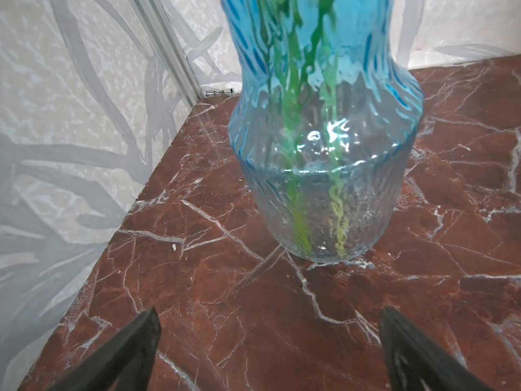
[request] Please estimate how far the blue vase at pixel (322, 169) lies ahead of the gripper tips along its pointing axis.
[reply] Something like 4.2 cm.
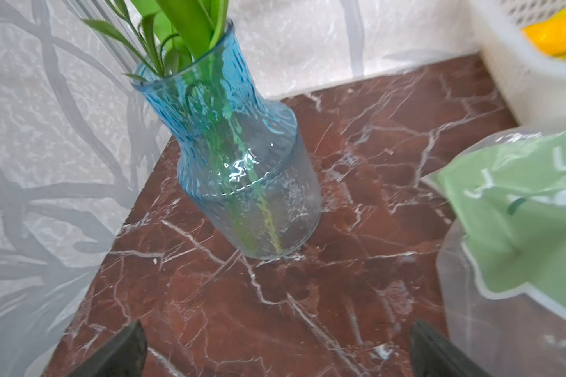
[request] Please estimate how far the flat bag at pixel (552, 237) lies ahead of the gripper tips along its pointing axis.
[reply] Something like 6.7 cm.
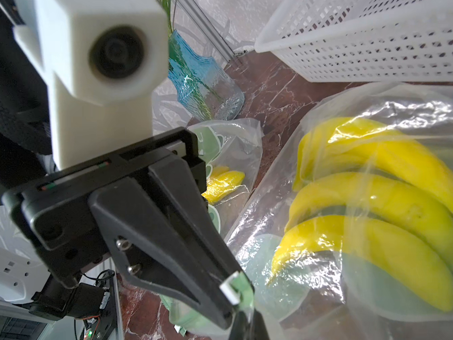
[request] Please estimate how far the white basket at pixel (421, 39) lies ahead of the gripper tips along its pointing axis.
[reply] Something like 15.8 cm.
